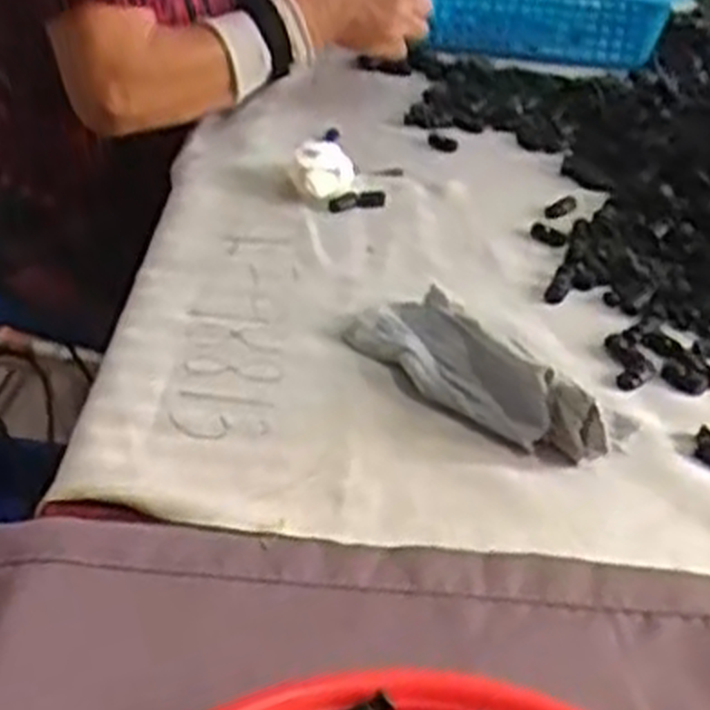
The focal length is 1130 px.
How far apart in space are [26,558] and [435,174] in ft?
1.73

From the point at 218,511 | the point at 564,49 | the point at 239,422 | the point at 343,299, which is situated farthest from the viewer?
the point at 564,49

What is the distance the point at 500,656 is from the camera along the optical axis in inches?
19.67

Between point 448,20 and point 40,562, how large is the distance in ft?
2.59

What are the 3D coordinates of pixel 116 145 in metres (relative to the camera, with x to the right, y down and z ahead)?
(-0.197, -0.172, 0.935)

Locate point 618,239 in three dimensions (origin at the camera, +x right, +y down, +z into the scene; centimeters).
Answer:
(18.4, -8.0, 80.2)

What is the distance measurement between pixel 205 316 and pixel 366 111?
427 mm

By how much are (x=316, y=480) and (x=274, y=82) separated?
527 millimetres

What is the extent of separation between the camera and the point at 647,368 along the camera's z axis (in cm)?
69.4

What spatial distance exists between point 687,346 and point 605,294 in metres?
0.07

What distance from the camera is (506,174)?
0.93m

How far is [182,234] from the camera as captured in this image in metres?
0.80

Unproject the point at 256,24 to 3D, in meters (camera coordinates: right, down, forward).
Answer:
(-0.085, -0.283, 0.983)

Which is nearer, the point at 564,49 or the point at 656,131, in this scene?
the point at 656,131

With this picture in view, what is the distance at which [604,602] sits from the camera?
0.52 metres

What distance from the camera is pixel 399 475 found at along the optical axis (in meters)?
0.59

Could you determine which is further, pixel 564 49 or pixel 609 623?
pixel 564 49

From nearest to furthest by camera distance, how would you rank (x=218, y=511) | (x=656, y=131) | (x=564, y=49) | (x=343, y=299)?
1. (x=218, y=511)
2. (x=343, y=299)
3. (x=656, y=131)
4. (x=564, y=49)

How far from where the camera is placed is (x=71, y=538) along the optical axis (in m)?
0.53

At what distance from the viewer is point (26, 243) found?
104.7 cm

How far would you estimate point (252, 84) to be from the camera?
0.99 metres

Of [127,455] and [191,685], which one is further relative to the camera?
[127,455]

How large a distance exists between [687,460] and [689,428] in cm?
3.4
